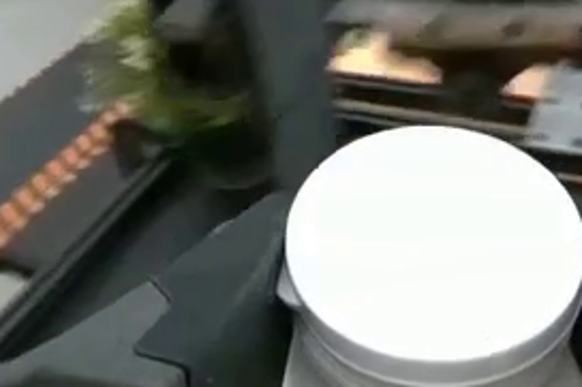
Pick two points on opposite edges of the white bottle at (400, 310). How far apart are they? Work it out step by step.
True span ≈ 3.4 cm
Edge pixels: (294, 310), (578, 310)
Apparent span = 578 - 294 = 284 px
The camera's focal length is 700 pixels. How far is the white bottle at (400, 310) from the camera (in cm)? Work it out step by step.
Distance = focal length × true span / apparent span = 700 × 3.4 / 284 = 8.4 cm
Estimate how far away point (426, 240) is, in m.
0.09
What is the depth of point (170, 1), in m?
0.19
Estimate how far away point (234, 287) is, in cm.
7.5
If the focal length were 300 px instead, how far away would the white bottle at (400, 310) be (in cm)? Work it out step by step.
Distance = focal length × true span / apparent span = 300 × 3.4 / 284 = 3.6 cm
